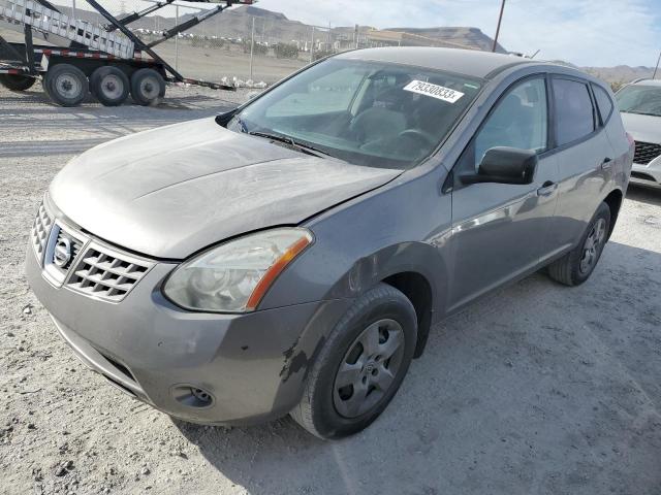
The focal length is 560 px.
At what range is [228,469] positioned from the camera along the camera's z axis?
93.2 inches

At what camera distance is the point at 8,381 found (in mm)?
2721

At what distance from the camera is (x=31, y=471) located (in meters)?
2.22

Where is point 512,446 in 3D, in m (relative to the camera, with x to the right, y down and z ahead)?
(0.88, 0.96, 2.69)

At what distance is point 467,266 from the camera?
2.93 meters

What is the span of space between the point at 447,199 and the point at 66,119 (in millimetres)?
9309

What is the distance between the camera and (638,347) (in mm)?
3789

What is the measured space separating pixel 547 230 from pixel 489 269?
0.75m

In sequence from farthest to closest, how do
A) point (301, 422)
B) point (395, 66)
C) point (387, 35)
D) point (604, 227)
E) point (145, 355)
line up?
1. point (387, 35)
2. point (604, 227)
3. point (395, 66)
4. point (301, 422)
5. point (145, 355)

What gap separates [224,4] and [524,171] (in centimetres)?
1265

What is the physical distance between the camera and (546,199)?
347 cm

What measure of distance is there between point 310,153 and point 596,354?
2.30 meters

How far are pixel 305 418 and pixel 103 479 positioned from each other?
837 millimetres

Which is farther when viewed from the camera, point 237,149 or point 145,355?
point 237,149

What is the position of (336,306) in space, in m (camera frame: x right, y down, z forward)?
(0.02, 0.23, 2.14)

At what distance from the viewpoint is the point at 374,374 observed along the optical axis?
2.58 meters

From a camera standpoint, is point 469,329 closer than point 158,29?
Yes

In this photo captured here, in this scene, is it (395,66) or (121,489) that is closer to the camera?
(121,489)

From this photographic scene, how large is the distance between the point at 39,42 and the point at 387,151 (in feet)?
38.7

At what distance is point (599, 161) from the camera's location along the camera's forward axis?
4113mm

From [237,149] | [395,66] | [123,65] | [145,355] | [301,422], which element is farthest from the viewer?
[123,65]

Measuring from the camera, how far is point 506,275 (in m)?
3.40

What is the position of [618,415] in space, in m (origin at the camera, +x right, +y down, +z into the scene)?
(1.56, 0.91, 3.02)
